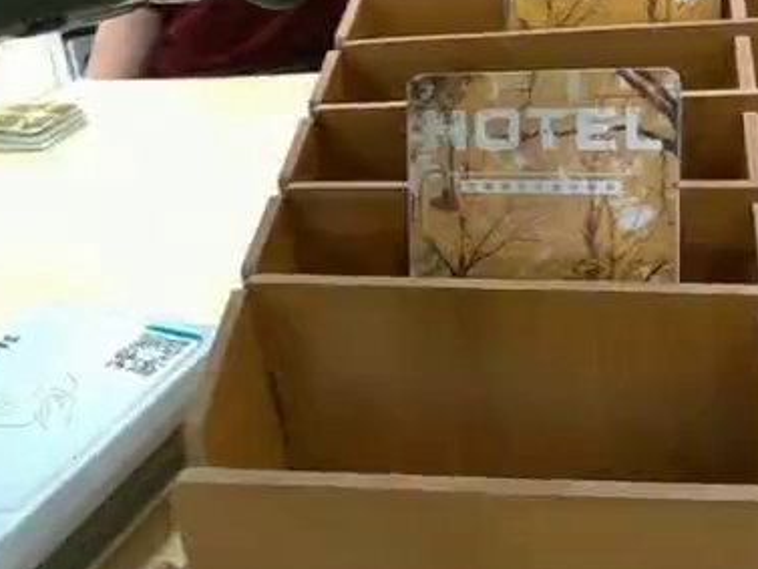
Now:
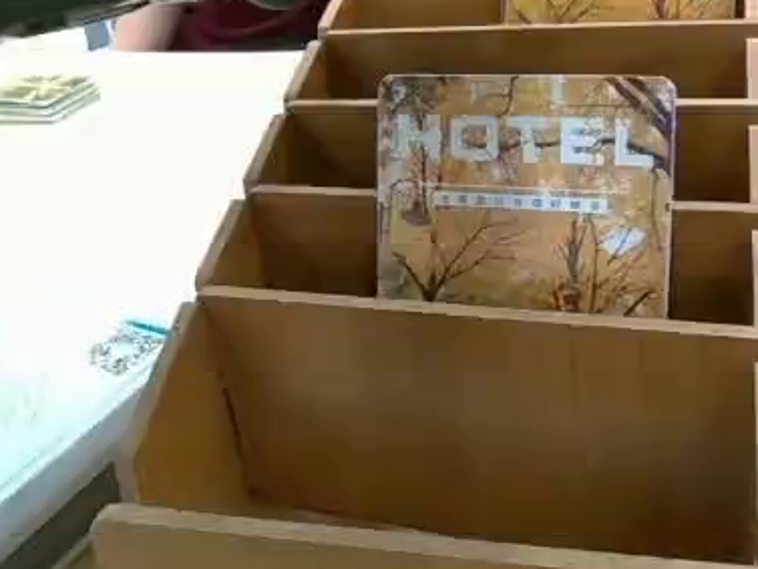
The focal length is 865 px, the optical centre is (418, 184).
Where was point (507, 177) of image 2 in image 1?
[528, 165]
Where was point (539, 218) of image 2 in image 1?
[559, 200]
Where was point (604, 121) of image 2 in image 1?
[616, 110]
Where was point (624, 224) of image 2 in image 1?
[637, 202]
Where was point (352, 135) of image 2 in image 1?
[375, 136]
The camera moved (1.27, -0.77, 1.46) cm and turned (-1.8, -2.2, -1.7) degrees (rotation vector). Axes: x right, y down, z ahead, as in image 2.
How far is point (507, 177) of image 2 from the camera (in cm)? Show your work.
In image 1: (528, 165)
Lens distortion: small
Without the rotation = (528, 165) rotated by (1.8, 2.2, 1.7) degrees = (563, 141)
Shift in x = 563 - 507 = 56 px
Pixels from centre = 563 - 418 = 145 px
Depth = (focal length * move right - pixels from centre * move ahead) / shift = (865 * 1.27 - 145 * 1.46) / 56 = (1098.55 - 211.7) / 56 = 886.85 / 56 = 15.8 cm
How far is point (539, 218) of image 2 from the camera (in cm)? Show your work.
In image 1: (559, 200)
Lens distortion: small
Without the rotation = (559, 200) rotated by (1.8, 2.2, 1.7) degrees = (593, 178)
Shift in x = 593 - 539 = 54 px
Pixels from centre = 593 - 418 = 175 px
Depth = (focal length * move right - pixels from centre * move ahead) / shift = (865 * 1.27 - 175 * 1.46) / 54 = (1098.55 - 255.5) / 54 = 843.05 / 54 = 15.6 cm
